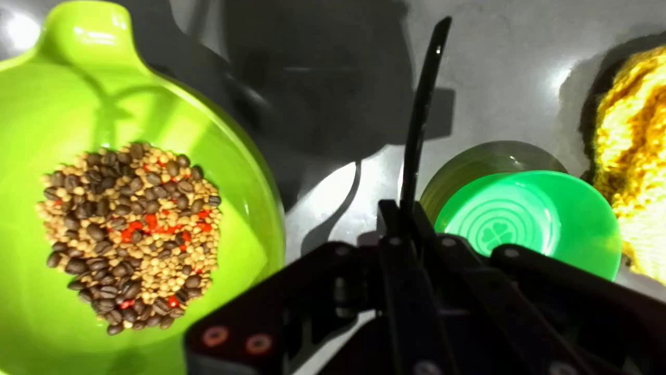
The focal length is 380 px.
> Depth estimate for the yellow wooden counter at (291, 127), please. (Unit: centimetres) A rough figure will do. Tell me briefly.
I can't tell, because I don't see any yellow wooden counter.
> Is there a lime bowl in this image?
yes
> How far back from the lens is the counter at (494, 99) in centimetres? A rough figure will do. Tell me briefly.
Close to 27 centimeters.
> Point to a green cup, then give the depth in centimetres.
(536, 221), 29 centimeters
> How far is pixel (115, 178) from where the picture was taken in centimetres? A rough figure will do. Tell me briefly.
Depth: 26 centimeters.
